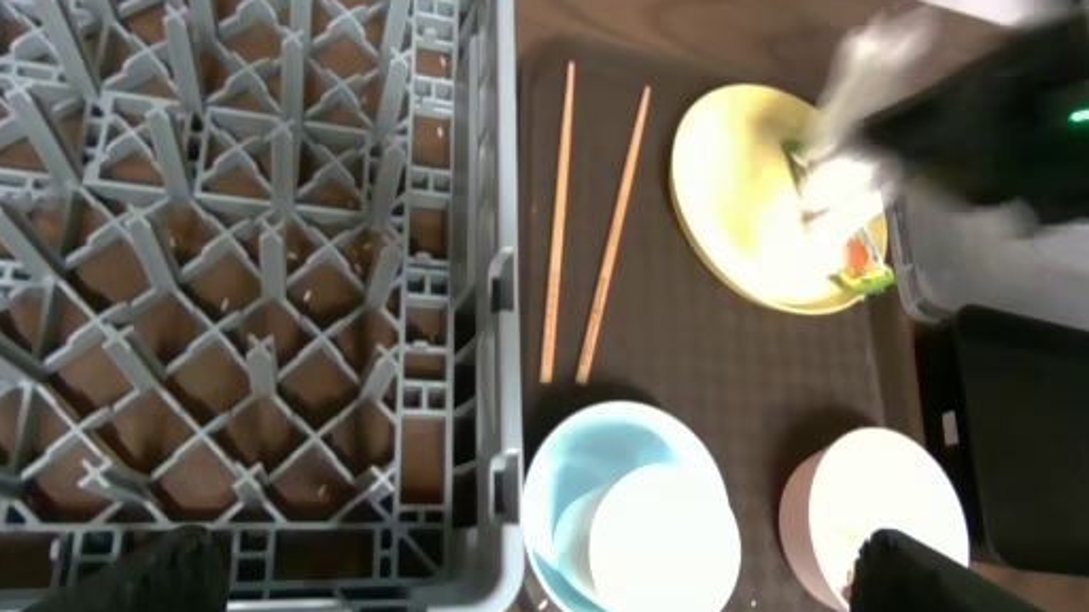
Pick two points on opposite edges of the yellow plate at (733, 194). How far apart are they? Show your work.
Real size ≈ 17.2 cm
Edges: (726, 87), (782, 309)
Size in the image = √((782 - 726)² + (309 - 87)²) = 229 px
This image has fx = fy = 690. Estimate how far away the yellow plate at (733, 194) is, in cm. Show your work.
Depth = focal length × real size / size in the image = 690 × 17.2 / 229 = 51.8 cm
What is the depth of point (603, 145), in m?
0.488
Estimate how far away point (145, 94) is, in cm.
38.1
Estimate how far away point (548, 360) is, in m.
0.420
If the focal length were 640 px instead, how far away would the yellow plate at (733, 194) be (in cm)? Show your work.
Depth = focal length × real size / size in the image = 640 × 17.2 / 229 = 48.1 cm
